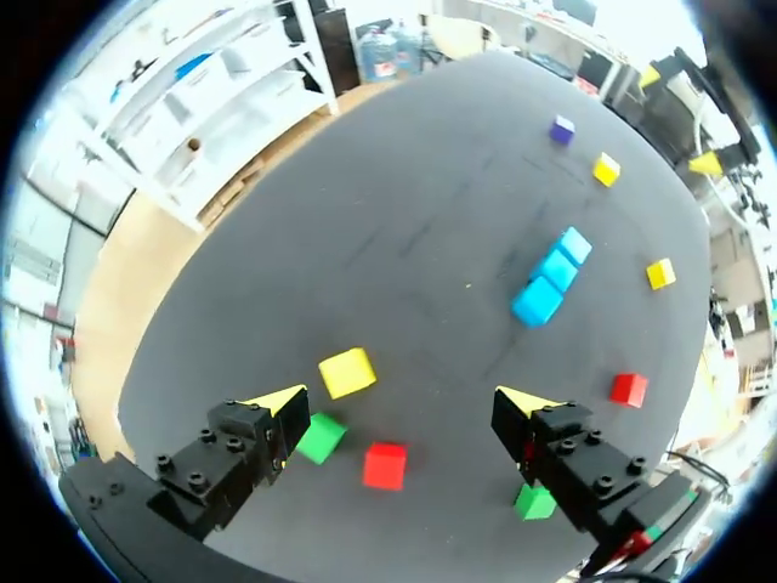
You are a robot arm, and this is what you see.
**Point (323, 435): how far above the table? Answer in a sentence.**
Its height is 2.7 cm.

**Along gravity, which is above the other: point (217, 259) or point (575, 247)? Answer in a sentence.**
Point (575, 247) is higher.

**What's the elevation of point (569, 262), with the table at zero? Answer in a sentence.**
Its height is 2.8 cm.

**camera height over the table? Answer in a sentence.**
The camera is at 21.9 cm.

